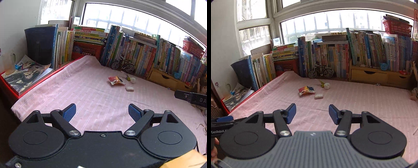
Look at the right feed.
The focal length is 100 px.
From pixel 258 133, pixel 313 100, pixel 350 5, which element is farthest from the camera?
pixel 350 5

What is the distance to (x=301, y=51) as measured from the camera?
63.8 cm

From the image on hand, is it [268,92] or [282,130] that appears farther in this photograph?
[268,92]

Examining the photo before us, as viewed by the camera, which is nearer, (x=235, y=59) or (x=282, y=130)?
(x=282, y=130)

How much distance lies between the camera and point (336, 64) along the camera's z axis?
0.628 m

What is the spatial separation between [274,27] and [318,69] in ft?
2.316

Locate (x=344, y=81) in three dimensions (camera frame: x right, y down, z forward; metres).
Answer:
(0.190, -0.006, 0.586)

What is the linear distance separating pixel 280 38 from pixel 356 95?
0.906m

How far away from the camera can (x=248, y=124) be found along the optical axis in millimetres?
58

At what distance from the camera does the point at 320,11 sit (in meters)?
0.644

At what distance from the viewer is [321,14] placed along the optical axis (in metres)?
0.713

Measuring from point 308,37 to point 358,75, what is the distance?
425 millimetres

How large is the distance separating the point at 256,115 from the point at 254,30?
0.946m

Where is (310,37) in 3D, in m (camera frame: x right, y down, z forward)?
(-0.022, -0.337, 0.666)

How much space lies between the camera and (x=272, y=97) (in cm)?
51.3

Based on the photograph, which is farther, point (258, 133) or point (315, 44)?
point (315, 44)

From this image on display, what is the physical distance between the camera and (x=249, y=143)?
3.9 cm

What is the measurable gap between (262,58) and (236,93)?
1.068 feet

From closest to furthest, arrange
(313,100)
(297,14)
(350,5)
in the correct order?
(313,100)
(350,5)
(297,14)

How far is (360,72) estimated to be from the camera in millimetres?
534

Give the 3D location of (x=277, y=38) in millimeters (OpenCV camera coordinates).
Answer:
(-378, -458, 875)

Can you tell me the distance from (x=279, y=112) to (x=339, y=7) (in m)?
0.808

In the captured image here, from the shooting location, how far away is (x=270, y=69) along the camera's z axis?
0.708m
